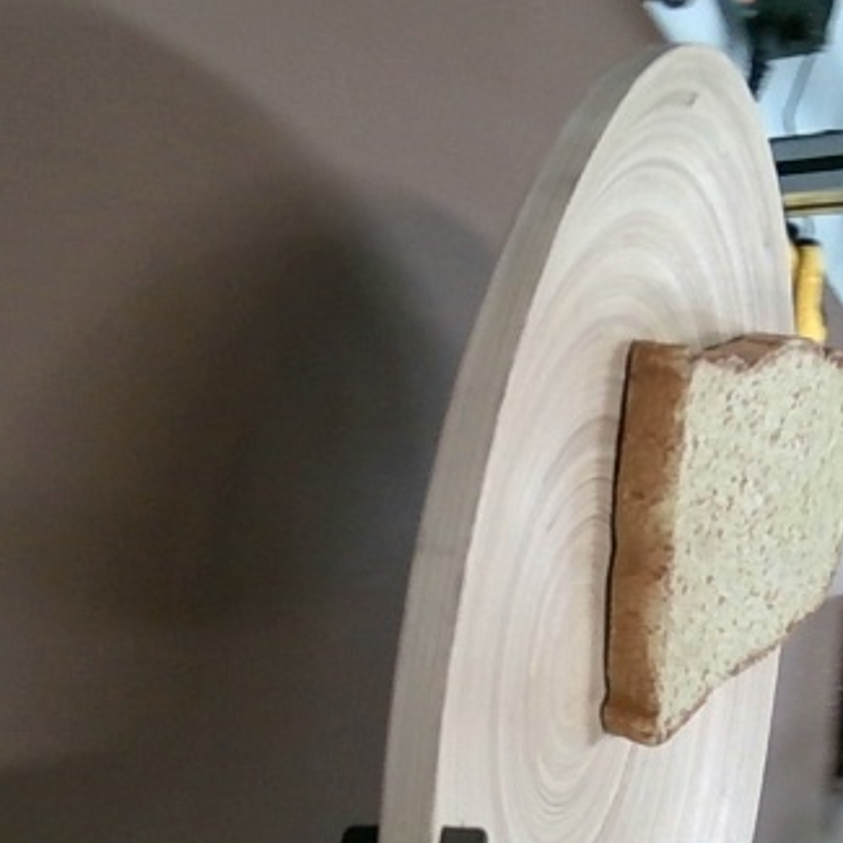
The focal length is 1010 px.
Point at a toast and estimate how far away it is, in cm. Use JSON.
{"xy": [727, 522], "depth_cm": 29.4}
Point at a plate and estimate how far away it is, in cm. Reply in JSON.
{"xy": [530, 766], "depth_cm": 23.9}
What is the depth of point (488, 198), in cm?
38.7
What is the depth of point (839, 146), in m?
0.635
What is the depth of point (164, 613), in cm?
26.0
